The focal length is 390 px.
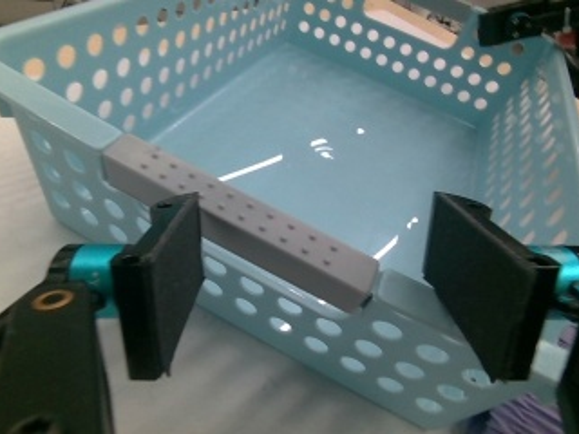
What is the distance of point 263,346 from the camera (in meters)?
0.166

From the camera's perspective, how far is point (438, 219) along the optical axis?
101 millimetres

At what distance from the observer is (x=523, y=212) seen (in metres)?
0.194

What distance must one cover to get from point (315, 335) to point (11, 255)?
133mm

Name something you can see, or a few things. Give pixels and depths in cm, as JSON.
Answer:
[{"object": "basket", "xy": [532, 136], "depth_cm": 23.4}, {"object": "grey strip", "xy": [243, 221], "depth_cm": 9.9}]

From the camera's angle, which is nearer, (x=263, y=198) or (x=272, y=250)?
(x=272, y=250)

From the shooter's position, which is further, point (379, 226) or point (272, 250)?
point (379, 226)

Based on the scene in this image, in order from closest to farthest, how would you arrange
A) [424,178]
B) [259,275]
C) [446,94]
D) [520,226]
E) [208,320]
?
[259,275] < [208,320] < [520,226] < [424,178] < [446,94]

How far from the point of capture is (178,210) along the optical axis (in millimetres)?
85

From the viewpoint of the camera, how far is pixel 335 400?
0.519 feet

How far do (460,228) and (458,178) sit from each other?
0.699 feet

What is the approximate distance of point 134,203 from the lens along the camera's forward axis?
13.2 cm

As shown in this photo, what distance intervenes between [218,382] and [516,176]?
0.633 feet

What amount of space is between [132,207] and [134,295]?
0.073m

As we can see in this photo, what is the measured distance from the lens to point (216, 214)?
100 mm

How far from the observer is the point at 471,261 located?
8.6 cm

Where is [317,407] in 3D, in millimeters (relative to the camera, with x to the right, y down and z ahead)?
(11, 75, 154)

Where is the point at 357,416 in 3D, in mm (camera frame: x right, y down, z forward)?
(27, 80, 156)
